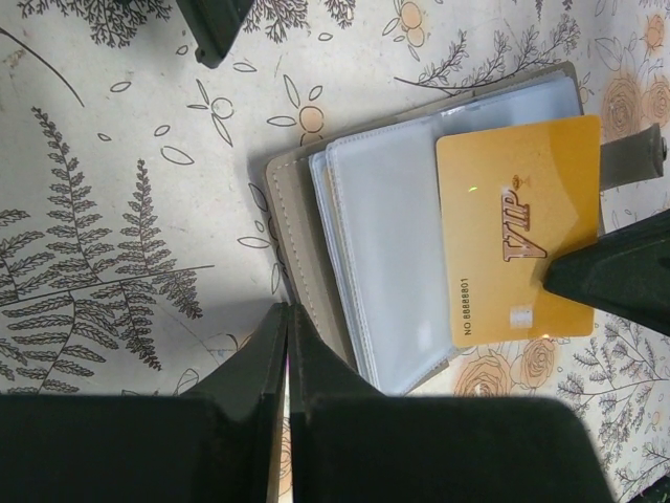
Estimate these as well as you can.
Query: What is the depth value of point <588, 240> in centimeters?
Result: 17.4cm
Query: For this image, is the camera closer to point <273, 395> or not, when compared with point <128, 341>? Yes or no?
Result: yes
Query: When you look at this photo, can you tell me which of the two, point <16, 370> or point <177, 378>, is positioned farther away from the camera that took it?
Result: point <177, 378>
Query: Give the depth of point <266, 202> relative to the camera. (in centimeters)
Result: 14.5cm
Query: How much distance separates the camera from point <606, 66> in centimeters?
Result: 24.6cm
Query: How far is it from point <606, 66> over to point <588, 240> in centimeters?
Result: 12.7cm
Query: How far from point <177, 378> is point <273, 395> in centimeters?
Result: 6.9cm
